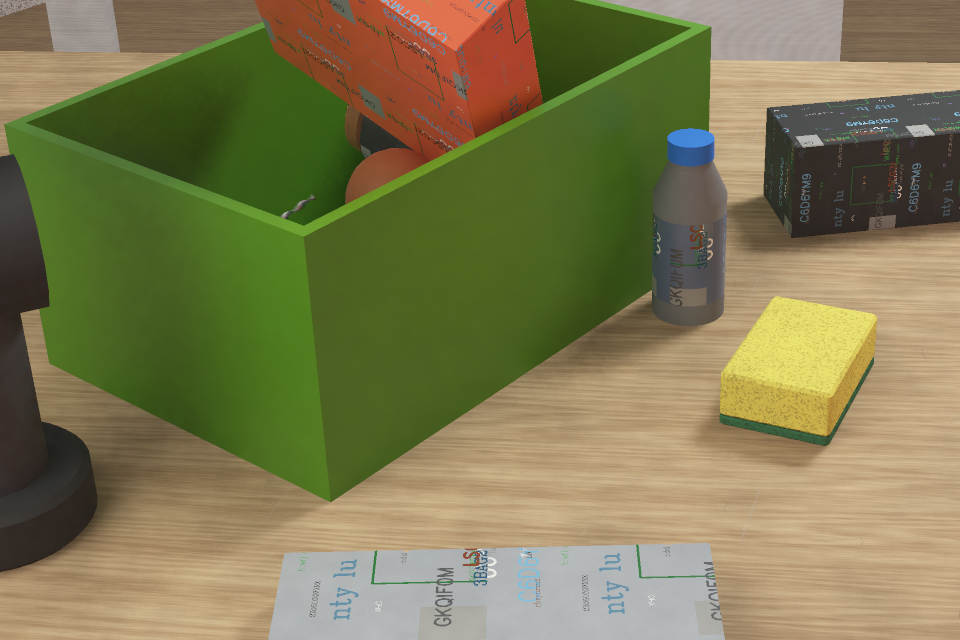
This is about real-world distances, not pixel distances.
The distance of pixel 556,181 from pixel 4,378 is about 14.0in.
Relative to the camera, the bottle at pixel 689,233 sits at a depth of 44.5in.
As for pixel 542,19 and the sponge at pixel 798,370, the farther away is pixel 542,19.
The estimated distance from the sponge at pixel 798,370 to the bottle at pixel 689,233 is 5.3in.
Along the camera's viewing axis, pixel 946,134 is 48.9in out.
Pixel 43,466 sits 38.6in from the camera.
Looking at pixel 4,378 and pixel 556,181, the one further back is pixel 556,181.
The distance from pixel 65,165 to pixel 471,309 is 10.1in.
